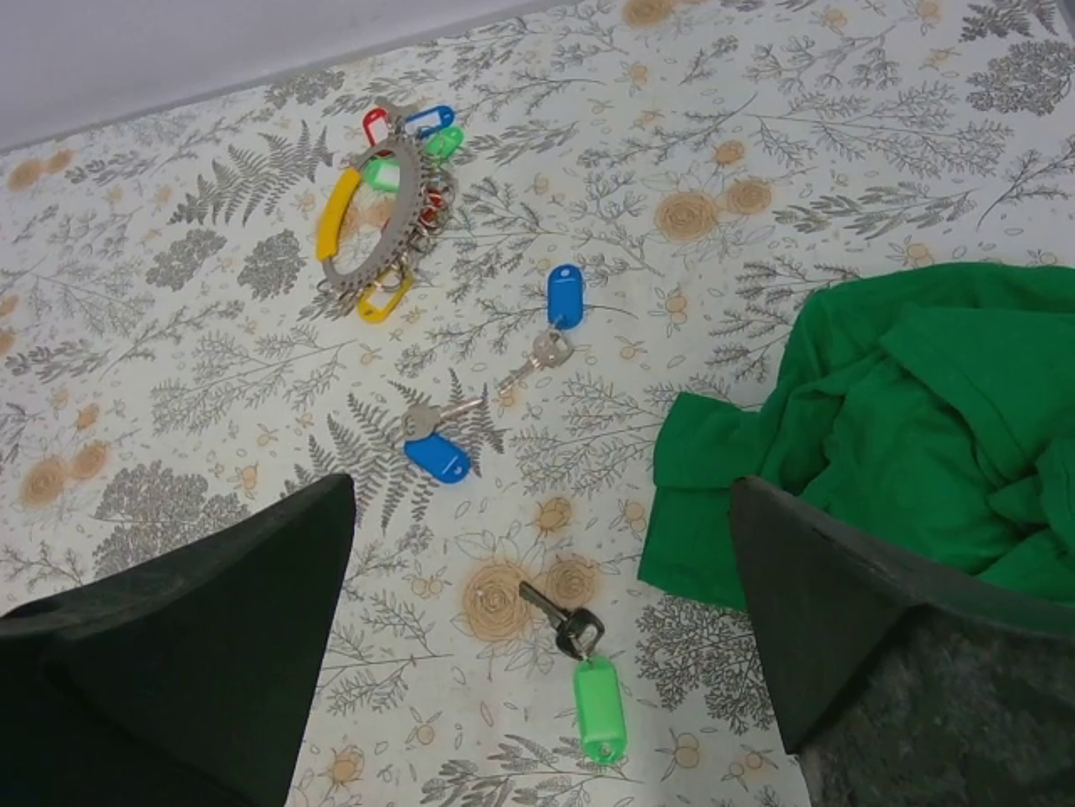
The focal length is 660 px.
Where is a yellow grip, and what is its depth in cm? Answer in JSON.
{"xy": [345, 189], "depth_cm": 50.4}
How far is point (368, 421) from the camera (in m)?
0.426
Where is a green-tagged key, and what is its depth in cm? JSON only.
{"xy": [598, 701], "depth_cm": 32.5}
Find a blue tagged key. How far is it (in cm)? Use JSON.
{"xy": [565, 278], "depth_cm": 42.5}
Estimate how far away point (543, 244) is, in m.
0.444
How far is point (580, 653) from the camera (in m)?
0.338
